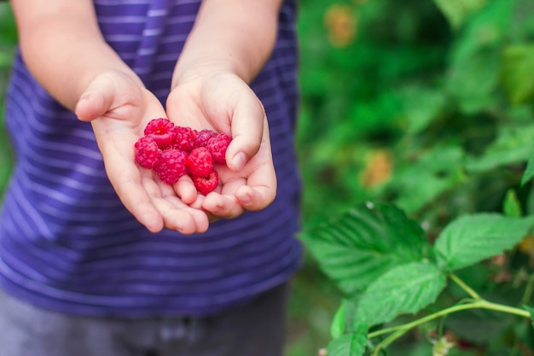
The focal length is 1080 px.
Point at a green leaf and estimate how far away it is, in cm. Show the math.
Location: (365, 244)
Edges: (314, 254), (423, 232)
Size in pixels = sqrt((423 - 314)^2 + (254 - 232)^2) = 111 px
True size: about 7.2 cm
Depth = focal length * true size / size in pixels = 1080 * 7.2 / 111 = 70.1 cm
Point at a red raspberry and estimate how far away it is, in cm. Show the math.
Location: (171, 166)
Edges: (165, 182), (178, 149)
Size in pixels = sqrt((178 - 165)^2 + (182 - 149)^2) = 35 px
True size: about 2.1 cm
Depth = focal length * true size / size in pixels = 1080 * 2.1 / 35 = 64.8 cm
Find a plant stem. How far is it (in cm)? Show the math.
Location: (444, 312)
Edges: (368, 336), (526, 311)
Size in pixels = sqrt((526 - 368)^2 + (336 - 311)^2) = 160 px
True size: about 9.4 cm
Depth = focal length * true size / size in pixels = 1080 * 9.4 / 160 = 63.5 cm
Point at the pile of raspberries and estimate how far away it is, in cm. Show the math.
Location: (182, 153)
Edges: (136, 142), (224, 163)
Size in pixels = sqrt((224 - 136)^2 + (163 - 142)^2) = 90 px
True size: about 5.4 cm
Depth = focal length * true size / size in pixels = 1080 * 5.4 / 90 = 64.8 cm
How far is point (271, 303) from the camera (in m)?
0.88
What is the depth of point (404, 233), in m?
0.69
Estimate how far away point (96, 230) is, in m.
0.78
